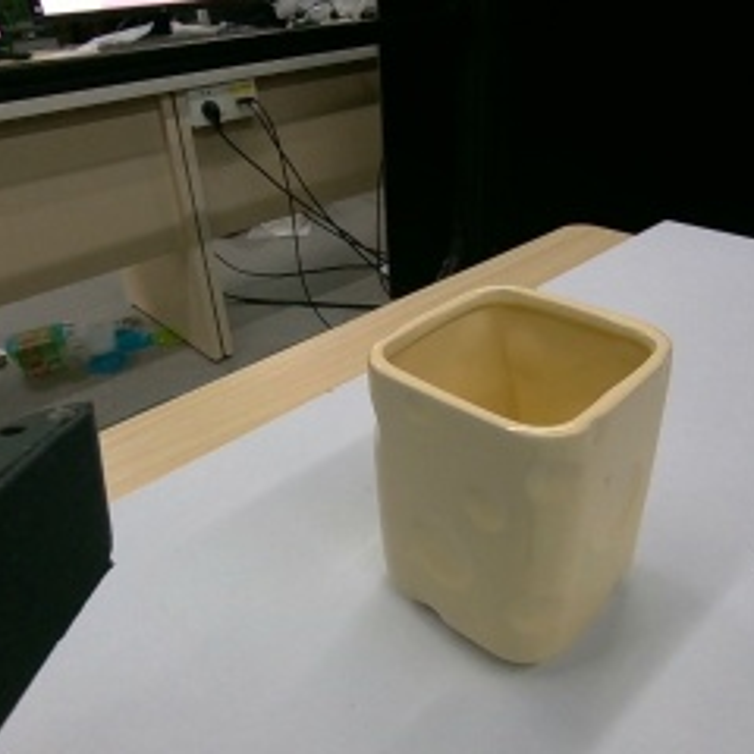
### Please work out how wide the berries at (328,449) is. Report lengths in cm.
not in the image

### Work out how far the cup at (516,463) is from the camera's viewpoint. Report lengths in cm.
19.1

